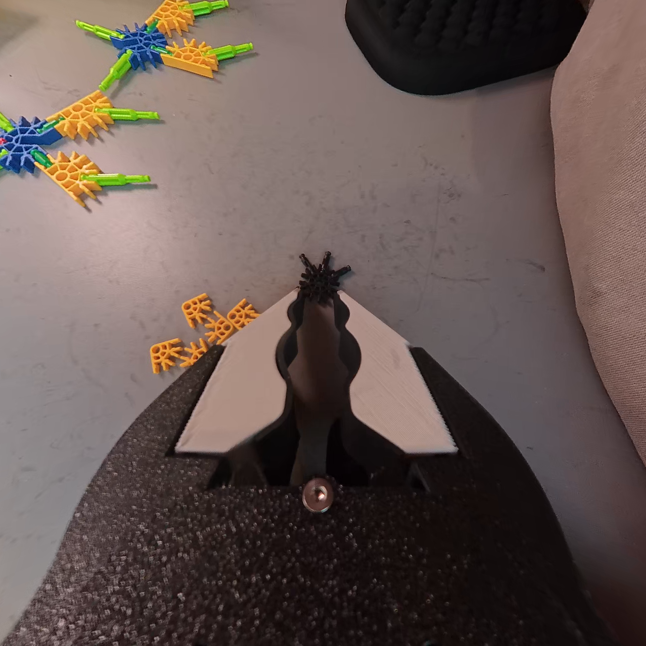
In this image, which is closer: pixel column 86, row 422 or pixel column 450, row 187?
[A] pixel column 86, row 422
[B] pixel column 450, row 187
A
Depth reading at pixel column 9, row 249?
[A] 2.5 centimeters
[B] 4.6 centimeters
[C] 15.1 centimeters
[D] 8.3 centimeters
C
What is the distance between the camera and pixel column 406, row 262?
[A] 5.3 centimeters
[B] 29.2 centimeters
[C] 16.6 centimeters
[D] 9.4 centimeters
C
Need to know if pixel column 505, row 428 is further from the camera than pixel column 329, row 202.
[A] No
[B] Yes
A
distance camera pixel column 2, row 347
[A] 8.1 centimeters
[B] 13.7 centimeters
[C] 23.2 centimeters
B
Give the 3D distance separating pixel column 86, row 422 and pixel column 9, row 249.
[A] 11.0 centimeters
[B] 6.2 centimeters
A
